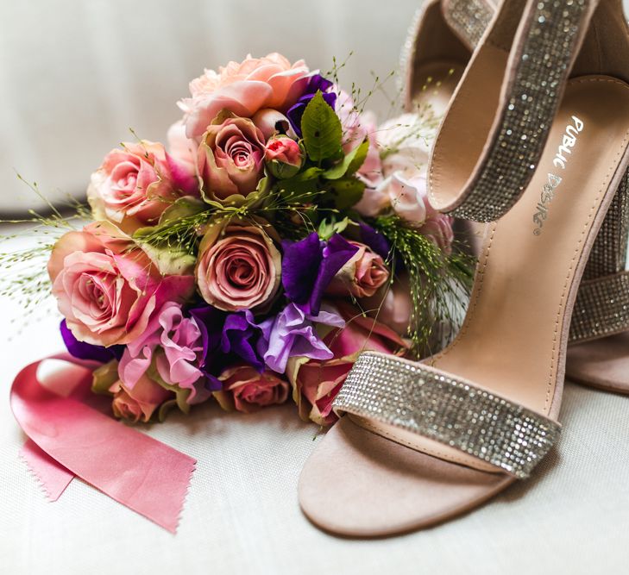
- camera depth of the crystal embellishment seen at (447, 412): 378 mm
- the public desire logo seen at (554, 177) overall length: 59 mm
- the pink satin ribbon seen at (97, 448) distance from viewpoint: 416 mm
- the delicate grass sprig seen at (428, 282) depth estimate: 450 mm
